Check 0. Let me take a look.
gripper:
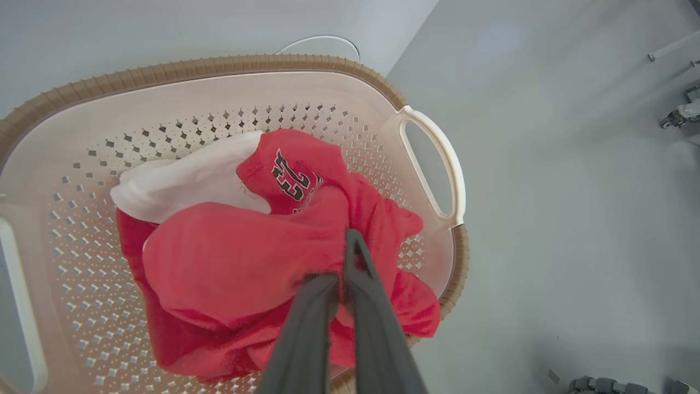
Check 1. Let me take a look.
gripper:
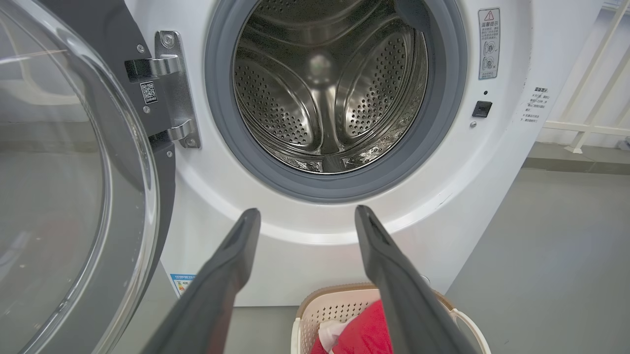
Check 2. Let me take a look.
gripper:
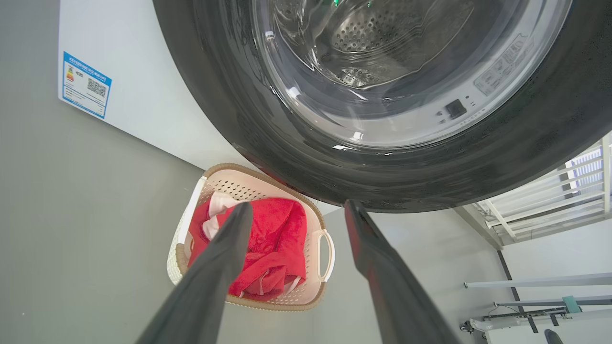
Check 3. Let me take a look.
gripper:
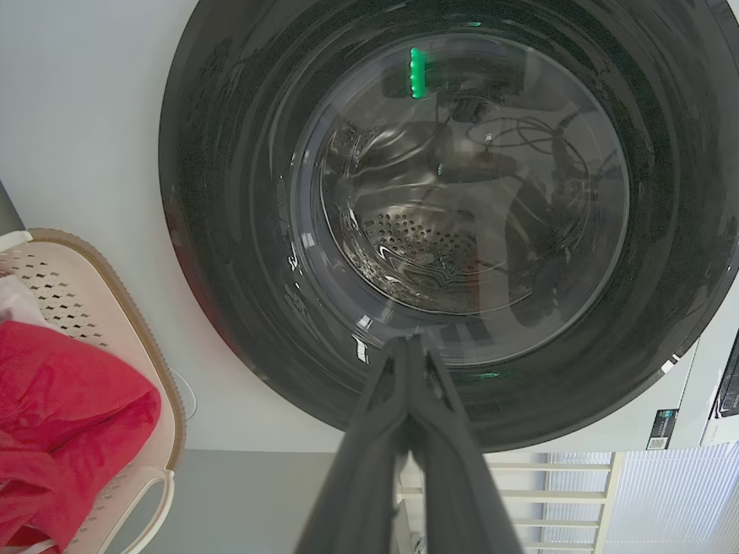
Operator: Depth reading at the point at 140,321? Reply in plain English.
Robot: The camera is separated from the point at 140,321 by 437 mm.
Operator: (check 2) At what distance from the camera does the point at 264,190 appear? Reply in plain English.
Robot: The distance from the camera to the point at 264,190 is 472 mm.
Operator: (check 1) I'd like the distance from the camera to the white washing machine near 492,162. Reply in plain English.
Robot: The white washing machine near 492,162 has a depth from the camera of 343 mm.
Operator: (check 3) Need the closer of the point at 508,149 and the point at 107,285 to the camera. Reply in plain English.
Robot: Of the point at 508,149 and the point at 107,285, the camera is closer to the point at 508,149.
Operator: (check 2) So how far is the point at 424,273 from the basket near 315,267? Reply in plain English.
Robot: The point at 424,273 and the basket near 315,267 are 804 mm apart.
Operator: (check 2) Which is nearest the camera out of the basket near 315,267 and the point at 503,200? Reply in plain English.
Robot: Checking the basket near 315,267 against the point at 503,200, the one with less depth is the basket near 315,267.
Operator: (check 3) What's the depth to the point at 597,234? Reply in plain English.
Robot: The range from the camera to the point at 597,234 is 329 mm.
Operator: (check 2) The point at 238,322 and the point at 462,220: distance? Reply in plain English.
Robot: From the point at 238,322 to the point at 462,220 it is 1838 mm.
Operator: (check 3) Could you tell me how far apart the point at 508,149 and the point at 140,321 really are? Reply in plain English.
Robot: From the point at 508,149 to the point at 140,321 it is 387 mm.
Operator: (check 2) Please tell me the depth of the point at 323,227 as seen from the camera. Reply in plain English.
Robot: Along the camera's viewing axis, the point at 323,227 is 500 mm out.
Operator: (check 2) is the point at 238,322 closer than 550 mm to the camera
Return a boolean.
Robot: True
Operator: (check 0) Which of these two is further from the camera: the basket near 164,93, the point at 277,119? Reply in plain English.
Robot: Of the basket near 164,93 and the point at 277,119, the one sitting further away is the point at 277,119.
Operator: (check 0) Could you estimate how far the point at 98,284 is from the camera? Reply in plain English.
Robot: The camera sees the point at 98,284 at a depth of 188 mm.
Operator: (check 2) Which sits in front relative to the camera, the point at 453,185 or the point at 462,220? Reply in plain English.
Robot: Between the point at 453,185 and the point at 462,220, the one that comes first in depth is the point at 453,185.
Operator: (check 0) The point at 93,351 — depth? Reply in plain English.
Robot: Looking through the camera, the point at 93,351 is about 159 mm away.
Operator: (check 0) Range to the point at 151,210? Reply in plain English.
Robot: The camera is separated from the point at 151,210 by 204 mm.
